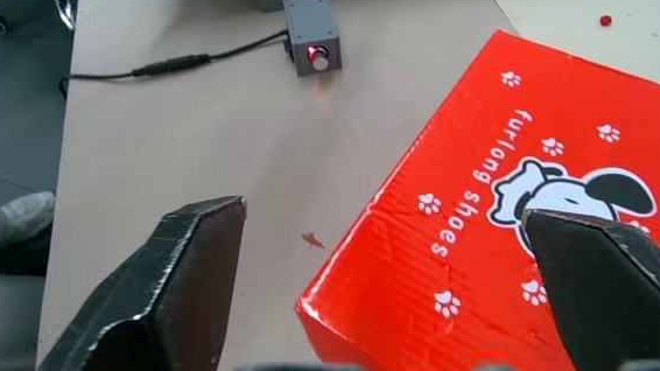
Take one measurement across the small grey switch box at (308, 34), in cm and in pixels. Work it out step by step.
Real size ≈ 3.9 cm
Opposite edges: (288, 38), (338, 30)
Size in the image = √((338 − 288)² + (38 − 30)²) = 51 px
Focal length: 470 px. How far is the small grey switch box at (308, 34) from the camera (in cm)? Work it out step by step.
Depth = focal length × real size / size in the image = 470 × 3.9 / 51 = 35.9 cm
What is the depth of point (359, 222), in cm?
20.6
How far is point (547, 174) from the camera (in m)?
0.22
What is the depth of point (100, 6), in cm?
44.3
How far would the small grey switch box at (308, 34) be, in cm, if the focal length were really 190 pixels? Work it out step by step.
Depth = focal length × real size / size in the image = 190 × 3.9 / 51 = 14.5 cm
